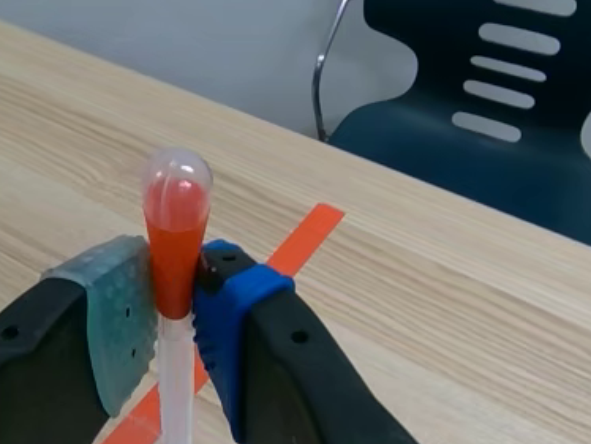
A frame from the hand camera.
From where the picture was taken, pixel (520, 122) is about 1.004 m away.
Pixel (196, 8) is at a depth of 1.000 m.
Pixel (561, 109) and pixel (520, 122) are 0.061 m apart.
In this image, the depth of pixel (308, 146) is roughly 0.474 m.
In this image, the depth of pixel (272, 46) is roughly 1.051 m.
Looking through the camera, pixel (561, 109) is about 0.964 m away.
